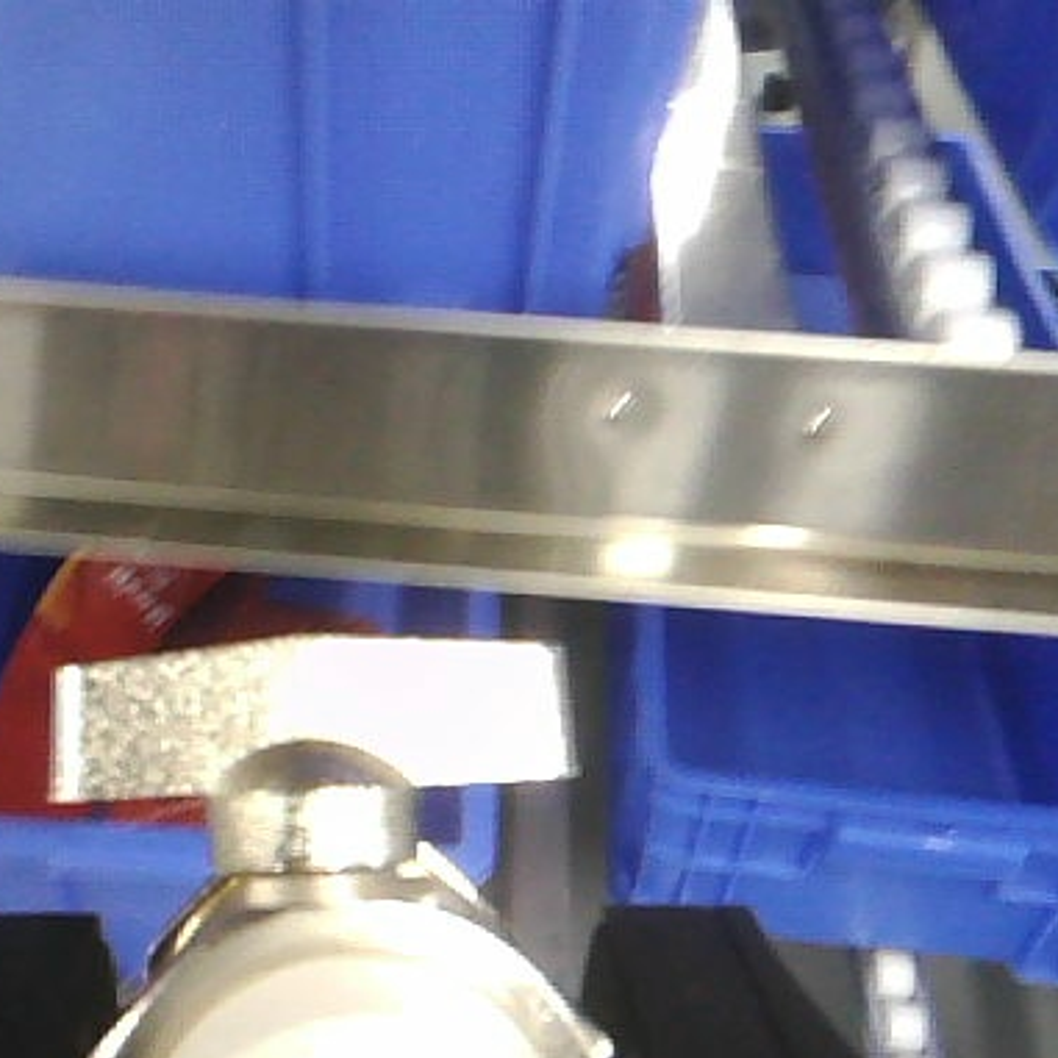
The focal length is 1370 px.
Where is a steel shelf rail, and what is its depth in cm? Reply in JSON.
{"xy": [359, 420], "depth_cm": 43.1}
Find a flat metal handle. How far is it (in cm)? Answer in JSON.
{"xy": [312, 715], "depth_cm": 11.7}
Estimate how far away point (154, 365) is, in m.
0.428
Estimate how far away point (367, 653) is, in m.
0.126
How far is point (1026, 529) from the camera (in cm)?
43.8
